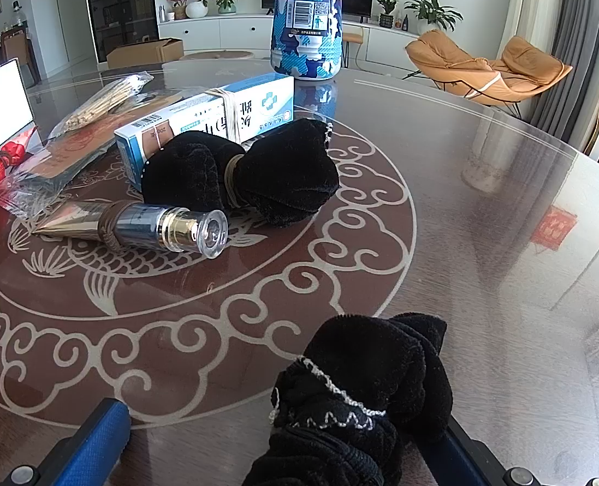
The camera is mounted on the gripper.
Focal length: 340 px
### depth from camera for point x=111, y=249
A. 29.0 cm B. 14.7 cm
B

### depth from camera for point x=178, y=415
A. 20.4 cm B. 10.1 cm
B

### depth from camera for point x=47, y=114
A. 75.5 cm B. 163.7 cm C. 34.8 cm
C

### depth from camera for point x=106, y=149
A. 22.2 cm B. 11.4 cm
A

